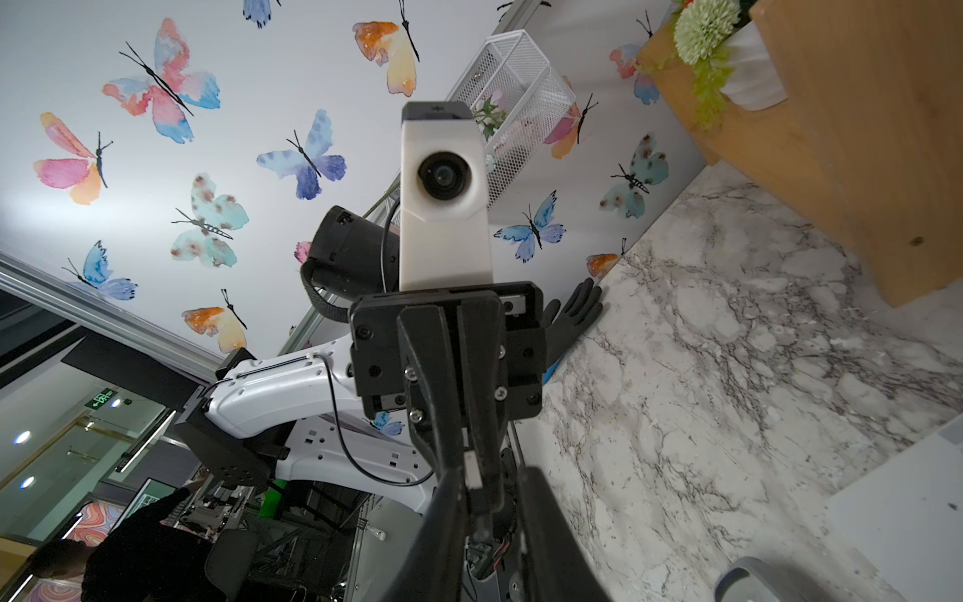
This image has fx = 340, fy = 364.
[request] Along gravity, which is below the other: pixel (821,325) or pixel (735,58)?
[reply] pixel (821,325)
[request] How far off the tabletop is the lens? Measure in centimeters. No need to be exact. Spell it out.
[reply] forty centimetres
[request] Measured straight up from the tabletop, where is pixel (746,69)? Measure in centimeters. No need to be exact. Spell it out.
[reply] fifteen centimetres
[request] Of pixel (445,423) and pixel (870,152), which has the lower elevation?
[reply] pixel (870,152)
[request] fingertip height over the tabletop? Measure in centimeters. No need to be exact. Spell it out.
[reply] thirty-three centimetres
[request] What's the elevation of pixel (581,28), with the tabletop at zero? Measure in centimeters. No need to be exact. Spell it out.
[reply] twenty-nine centimetres
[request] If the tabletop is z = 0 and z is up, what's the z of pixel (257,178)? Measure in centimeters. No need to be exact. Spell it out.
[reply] fifty-six centimetres
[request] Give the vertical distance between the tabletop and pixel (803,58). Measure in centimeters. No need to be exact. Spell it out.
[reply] twenty-six centimetres
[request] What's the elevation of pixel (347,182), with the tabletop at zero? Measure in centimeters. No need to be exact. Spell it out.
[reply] forty-five centimetres
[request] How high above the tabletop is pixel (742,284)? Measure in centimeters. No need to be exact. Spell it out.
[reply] zero centimetres
